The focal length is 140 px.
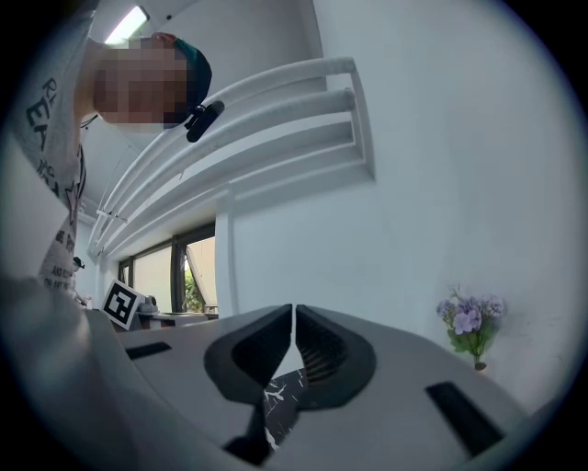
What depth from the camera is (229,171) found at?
1015mm

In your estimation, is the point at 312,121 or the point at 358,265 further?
the point at 312,121

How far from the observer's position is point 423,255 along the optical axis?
1.468 feet

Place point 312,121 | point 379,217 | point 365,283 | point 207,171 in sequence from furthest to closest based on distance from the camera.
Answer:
1. point 207,171
2. point 312,121
3. point 379,217
4. point 365,283

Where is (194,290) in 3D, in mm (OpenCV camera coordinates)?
(-1173, 652, 1324)

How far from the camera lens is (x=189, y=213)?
1.02 m

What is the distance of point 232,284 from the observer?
0.73 meters

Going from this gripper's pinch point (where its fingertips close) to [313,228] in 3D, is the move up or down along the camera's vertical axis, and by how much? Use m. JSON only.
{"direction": "up", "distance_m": 0.081}

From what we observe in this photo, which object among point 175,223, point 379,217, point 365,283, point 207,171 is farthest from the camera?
point 175,223

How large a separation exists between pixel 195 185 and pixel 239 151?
544 millimetres

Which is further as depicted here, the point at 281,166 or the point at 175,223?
the point at 175,223

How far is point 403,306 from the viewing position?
20.83 inches

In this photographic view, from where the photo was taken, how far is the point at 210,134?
685 mm

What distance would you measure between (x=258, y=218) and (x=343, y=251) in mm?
533

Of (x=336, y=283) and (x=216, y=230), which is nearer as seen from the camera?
(x=336, y=283)

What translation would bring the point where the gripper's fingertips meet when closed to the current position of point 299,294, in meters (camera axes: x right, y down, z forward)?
(0.027, 0.254, 0.557)

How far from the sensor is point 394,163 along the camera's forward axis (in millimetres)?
496

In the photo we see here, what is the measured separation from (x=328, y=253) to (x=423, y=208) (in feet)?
1.52

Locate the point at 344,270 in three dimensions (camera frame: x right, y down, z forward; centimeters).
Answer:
(23.7, 18.3, 65.0)

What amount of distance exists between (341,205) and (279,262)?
0.47 m

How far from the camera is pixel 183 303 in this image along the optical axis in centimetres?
113.5

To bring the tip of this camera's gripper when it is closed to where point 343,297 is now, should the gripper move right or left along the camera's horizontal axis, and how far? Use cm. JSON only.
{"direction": "right", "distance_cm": 23.5}

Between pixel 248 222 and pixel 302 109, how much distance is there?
0.76 m

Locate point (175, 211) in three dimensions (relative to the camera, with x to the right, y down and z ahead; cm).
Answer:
(-112.9, -21.3, 105.6)

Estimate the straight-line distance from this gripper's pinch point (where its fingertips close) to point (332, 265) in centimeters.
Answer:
60.4

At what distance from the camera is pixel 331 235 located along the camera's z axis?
715mm

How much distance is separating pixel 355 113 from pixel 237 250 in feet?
3.70
